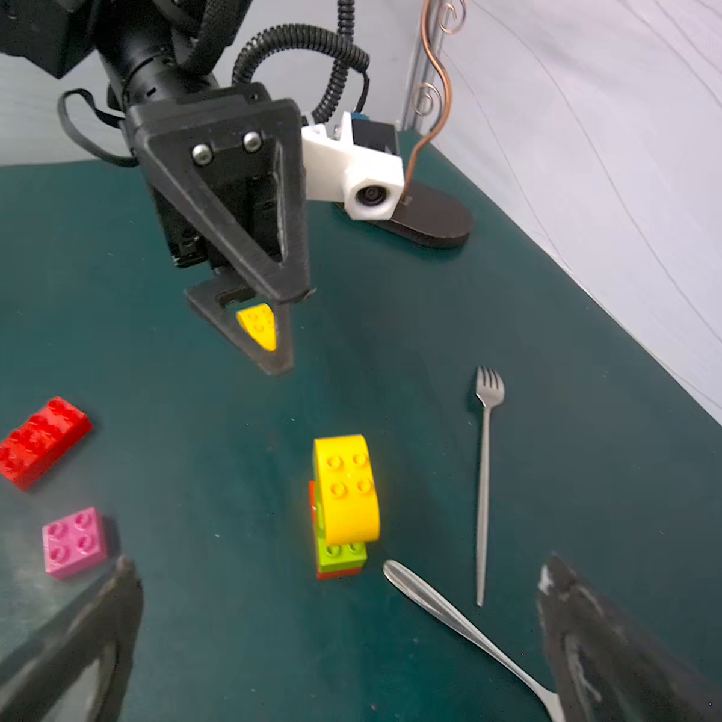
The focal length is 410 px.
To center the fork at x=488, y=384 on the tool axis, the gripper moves 16 cm right and 13 cm down.
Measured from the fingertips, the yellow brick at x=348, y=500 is 16 cm away.
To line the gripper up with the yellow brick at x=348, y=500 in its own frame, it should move 1 cm right and 10 cm down.
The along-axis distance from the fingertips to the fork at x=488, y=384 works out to 30 cm.
